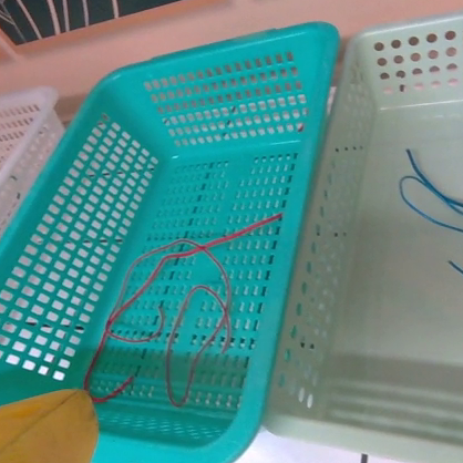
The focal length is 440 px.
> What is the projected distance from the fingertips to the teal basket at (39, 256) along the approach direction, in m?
0.256 meters
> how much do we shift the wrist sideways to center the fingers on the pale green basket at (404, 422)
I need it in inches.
2.7 inches to the right
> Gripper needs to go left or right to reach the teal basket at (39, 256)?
left
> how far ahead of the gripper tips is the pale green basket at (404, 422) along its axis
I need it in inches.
5.1 inches
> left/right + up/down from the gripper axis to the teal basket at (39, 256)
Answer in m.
0.217 meters to the left, 0.096 meters down
